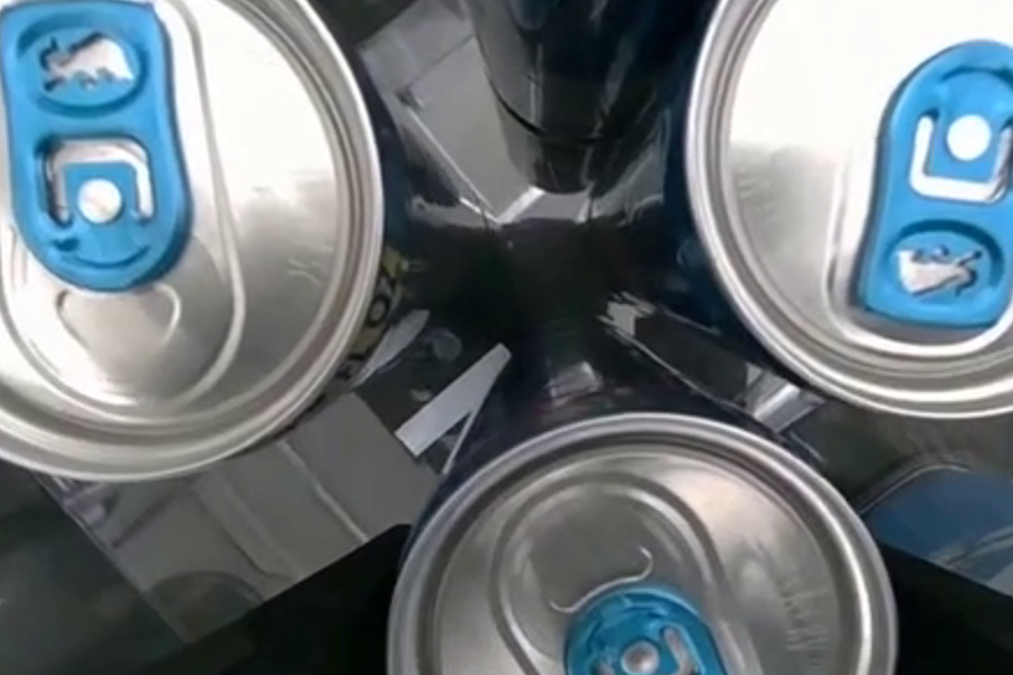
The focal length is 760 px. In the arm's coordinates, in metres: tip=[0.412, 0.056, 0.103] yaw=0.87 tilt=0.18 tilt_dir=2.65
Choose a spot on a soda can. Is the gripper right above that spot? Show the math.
Soda can: at (638, 625)
Spot straight below the gripper: (624, 544)
Error right in the picture ≈ 0.000 m
Error up in the picture ≈ 0.004 m
Picture right, in the arm's axes = (cos(yaw), sin(yaw)) = (cos(0.87), sin(0.87)) = (0.645, 0.764)
Picture up, in the arm's axes = (-sin(yaw), cos(yaw)) = (-0.764, 0.645)
Move = error right · picture right + error up · picture up = 0.000 · (0.645, 0.764) + 0.004 · (-0.764, 0.645) = (-0.003, 0.003) m
Goal = tip + move = (0.412, 0.056) + (-0.003, 0.003) = (0.409, 0.059) m
Distance to move = √((-0.003)² + 0.003²) = 0.004 m
Lined up (within 0.02 m)? 0.004 < 0.02, so yes
